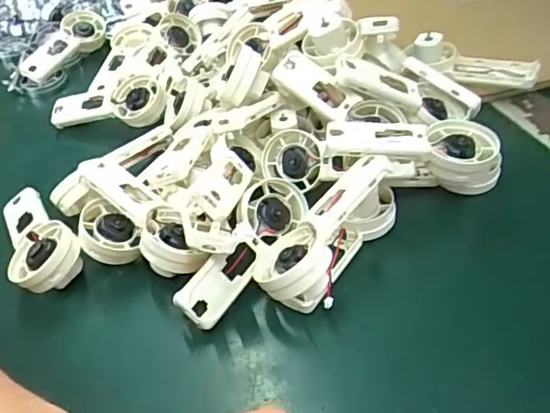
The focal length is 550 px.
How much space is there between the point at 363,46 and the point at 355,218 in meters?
0.121

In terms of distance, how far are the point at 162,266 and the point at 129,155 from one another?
10.4 cm

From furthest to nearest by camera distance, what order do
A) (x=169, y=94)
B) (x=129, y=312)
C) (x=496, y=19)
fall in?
(x=496, y=19), (x=169, y=94), (x=129, y=312)

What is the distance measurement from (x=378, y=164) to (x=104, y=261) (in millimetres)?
160

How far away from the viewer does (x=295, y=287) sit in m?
0.265

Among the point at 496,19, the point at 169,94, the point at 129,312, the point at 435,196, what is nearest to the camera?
the point at 129,312

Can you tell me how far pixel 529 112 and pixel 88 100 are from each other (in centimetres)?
33.0

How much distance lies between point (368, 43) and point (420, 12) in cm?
17.7

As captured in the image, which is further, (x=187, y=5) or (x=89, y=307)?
(x=187, y=5)

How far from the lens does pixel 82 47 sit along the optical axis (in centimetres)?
53.4

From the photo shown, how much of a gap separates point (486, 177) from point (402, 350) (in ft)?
0.401

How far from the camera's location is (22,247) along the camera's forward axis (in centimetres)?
32.0

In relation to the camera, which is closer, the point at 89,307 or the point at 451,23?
the point at 89,307

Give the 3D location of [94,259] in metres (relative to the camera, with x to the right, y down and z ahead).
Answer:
(-0.101, 0.030, 0.312)

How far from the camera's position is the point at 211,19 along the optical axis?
0.506 m

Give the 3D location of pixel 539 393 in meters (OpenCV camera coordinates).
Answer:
(0.114, 0.081, 0.240)

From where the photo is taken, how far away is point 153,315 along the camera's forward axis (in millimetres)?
300

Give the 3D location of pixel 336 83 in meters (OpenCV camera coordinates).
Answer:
(0.037, -0.075, 0.339)

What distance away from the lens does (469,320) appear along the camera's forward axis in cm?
27.9

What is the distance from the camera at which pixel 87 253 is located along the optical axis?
307 mm

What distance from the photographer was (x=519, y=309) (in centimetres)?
27.6

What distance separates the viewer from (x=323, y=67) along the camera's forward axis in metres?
0.356

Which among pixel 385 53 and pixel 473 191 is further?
pixel 385 53
